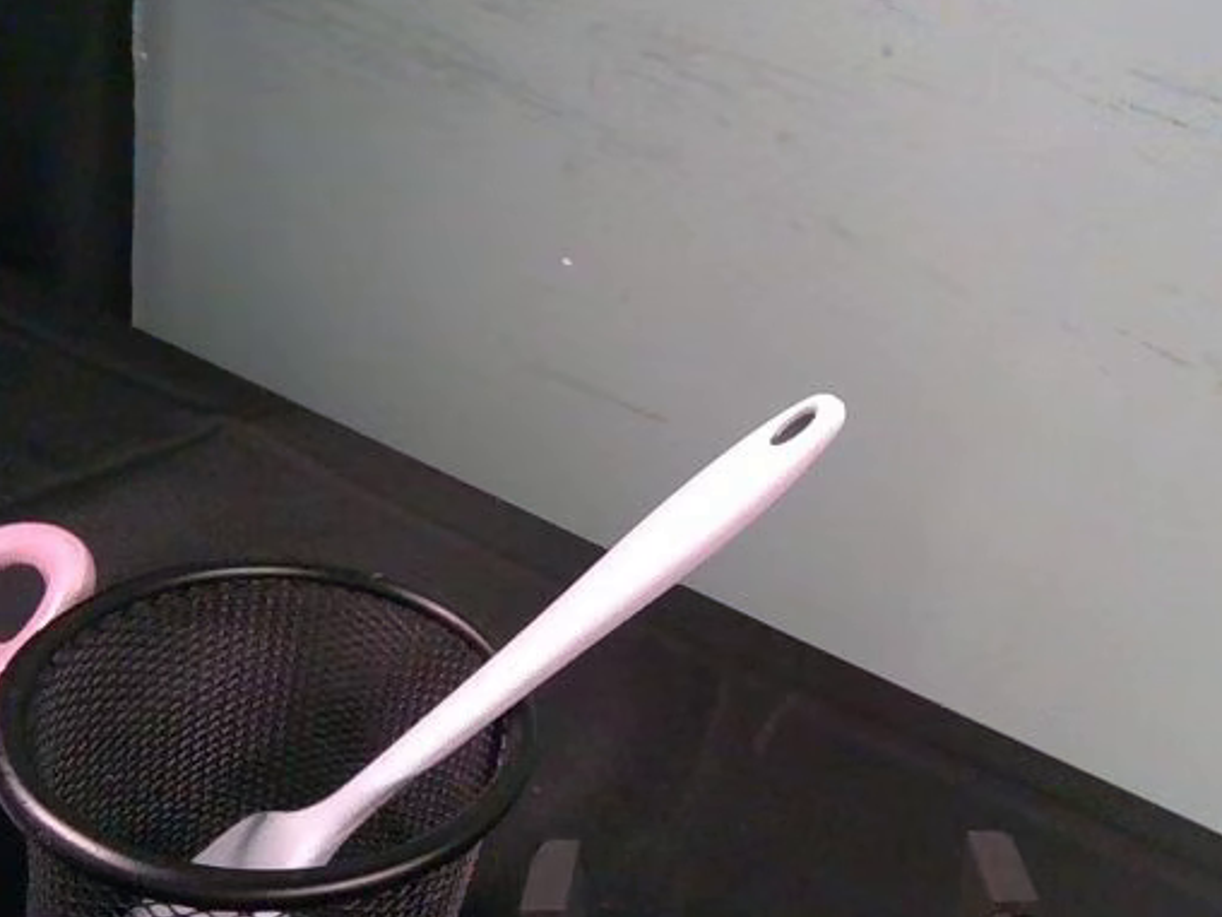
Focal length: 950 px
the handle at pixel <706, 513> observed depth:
182 mm
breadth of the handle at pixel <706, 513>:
12 mm
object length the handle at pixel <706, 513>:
130 mm
